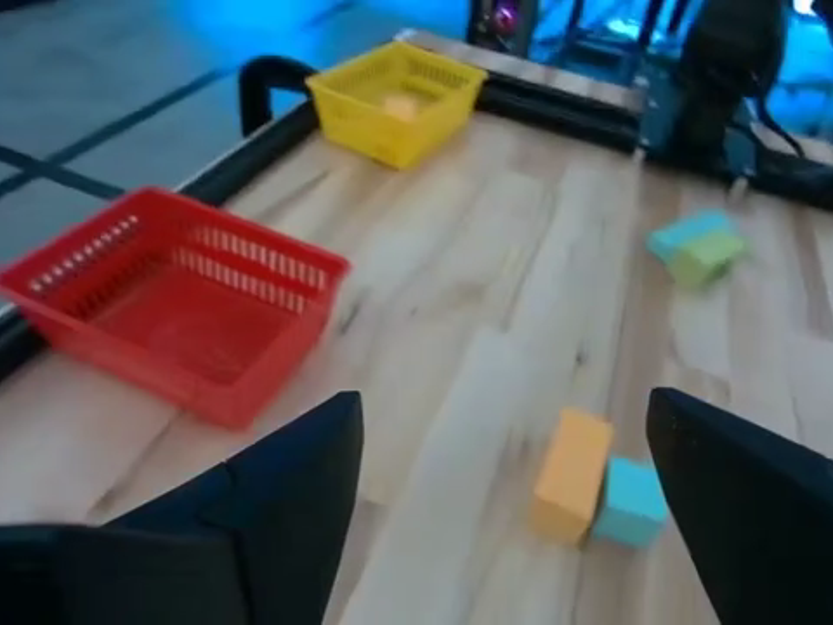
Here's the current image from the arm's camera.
[request] To push the orange block at <573, 471> toward the green block at <700, 263>, should I put my hand on the left or right side of the orange block at <573, 471>, as seen from the camera? Return JSON.
[reply] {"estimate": "left"}
[request] Sweeping a ruler's edge top-to-bottom across the picture, which object does it meet first, the light blue bar block at <630, 518> or the green block at <700, 263>? Return JSON.
[reply] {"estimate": "the green block"}
[request] Between the orange block at <573, 471> and the green block at <700, 263>, which would max() with key set to pixel x return, the green block at <700, 263> or the orange block at <573, 471>? Return JSON.
[reply] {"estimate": "the green block"}
[request] If the photo were read like a map with north at the top, which of the light blue bar block at <630, 518> or the green block at <700, 263> would be further north? Return JSON.
[reply] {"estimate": "the green block"}
